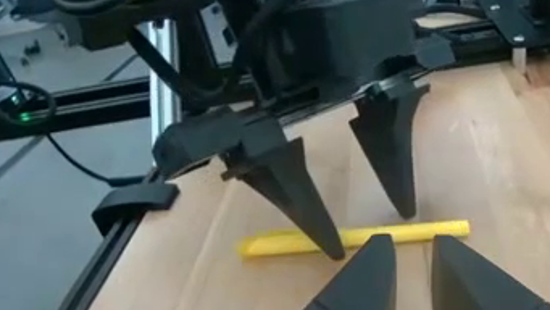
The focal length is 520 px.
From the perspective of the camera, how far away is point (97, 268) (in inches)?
13.92

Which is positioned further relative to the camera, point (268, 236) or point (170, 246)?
point (170, 246)

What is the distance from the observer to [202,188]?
405 millimetres

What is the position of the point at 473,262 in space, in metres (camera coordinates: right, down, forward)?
(0.034, 0.018, 0.084)

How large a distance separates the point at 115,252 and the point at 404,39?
0.231 m

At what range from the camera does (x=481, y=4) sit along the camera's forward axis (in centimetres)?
54.8

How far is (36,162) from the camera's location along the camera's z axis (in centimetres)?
269.9

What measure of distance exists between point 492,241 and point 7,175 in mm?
2728

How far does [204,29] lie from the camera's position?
0.514 meters

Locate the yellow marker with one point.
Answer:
(357, 241)

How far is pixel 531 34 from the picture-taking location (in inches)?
17.51

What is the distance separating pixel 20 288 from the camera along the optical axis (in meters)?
1.814

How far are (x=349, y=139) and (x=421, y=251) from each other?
0.485ft

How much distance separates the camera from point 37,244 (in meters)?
2.028

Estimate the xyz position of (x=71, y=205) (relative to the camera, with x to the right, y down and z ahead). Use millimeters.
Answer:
(-785, 203, 2224)

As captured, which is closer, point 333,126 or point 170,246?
point 170,246

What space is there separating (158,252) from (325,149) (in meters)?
0.143

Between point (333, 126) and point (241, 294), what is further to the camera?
point (333, 126)
